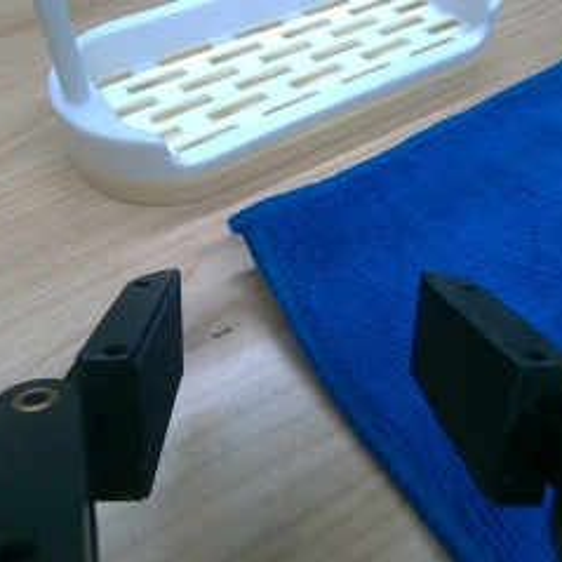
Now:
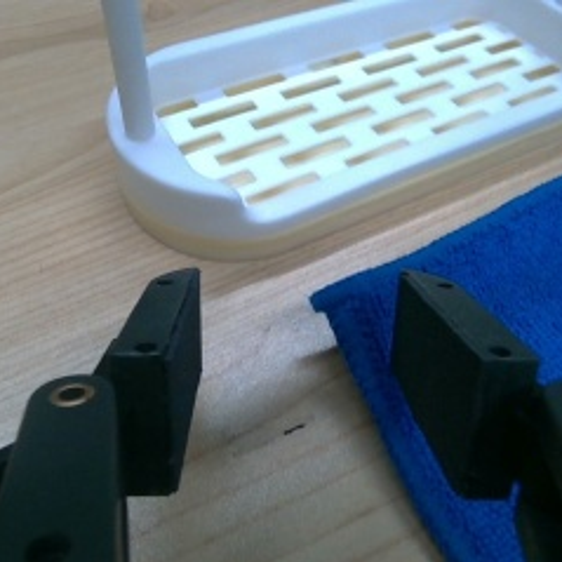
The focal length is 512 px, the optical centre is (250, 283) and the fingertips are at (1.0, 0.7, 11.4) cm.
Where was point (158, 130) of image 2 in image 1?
[93, 94]
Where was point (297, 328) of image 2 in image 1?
[226, 254]
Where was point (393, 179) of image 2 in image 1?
[306, 124]
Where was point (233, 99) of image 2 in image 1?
[166, 68]
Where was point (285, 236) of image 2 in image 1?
[212, 179]
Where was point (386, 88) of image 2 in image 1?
[302, 49]
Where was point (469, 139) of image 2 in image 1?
[372, 86]
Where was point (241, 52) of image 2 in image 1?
[169, 26]
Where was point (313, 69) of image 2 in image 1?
[238, 37]
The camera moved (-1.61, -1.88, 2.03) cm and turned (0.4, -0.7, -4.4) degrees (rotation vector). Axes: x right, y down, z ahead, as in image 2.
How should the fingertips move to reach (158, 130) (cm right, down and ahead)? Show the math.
In image 1: (93, 94)
Lens distortion: small
Without the rotation = (93, 94) rotated by (-0.4, 0.7, 4.4) degrees = (115, 88)
Parallax in x = 115 − 158 = -43 px
Pixels from centre = 115 − 250 = -135 px
Depth = (focal length × move right − pixels from centre × move ahead) ÷ parallax = (512 × (-1.61) − (-135) × 2.03) ÷ (-43) = (-824.32 − (-274.05)) ÷ (-43) = -550.27 ÷ (-43) = 12.8 cm
Right of the camera = (x − centre x) × depth ÷ focal length = (158 − 250) × 12.8 ÷ 512 = -2.3 cm
Down from the camera = (y − centre y) × depth ÷ focal length = (130 − 283) × 12.8 ÷ 512 = -3.8 cm
Offset = (right, down, depth) − fingertips = (-2.3, -3.8, 12.8) − (1.0, 0.7, 11.4) = (-3.3, -4.5, 1.4) cm
Is that point where the fingertips would close? no
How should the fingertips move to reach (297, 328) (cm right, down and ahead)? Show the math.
In image 1: (226, 254)
Lens distortion: small
Without the rotation = (226, 254) rotated by (-0.4, 0.7, 4.4) degrees = (234, 256)
Parallax in y = 256 − 328 = -72 px
Pixels from centre = 256 − 283 = -27 px
Depth = (focal length × move down − pixels from centre × move ahead) ÷ parallax = (512 × (-1.88) − (-27) × 2.03) ÷ (-72) = (-962.56 − (-54.81)) ÷ (-72) = -907.75 ÷ (-72) = 12.6 cm
Right of the camera = (x − centre x) × depth ÷ focal length = (297 − 250) × 12.6 ÷ 512 = 1.2 cm
Down from the camera = (y − centre y) × depth ÷ focal length = (328 − 283) × 12.6 ÷ 512 = 1.1 cm
Offset = (right, down, depth) − fingertips = (1.2, 1.1, 12.6) − (1.0, 0.7, 11.4) = (0.2, 0.4, 1.2) cm
Is that point where the fingertips would close? maybe
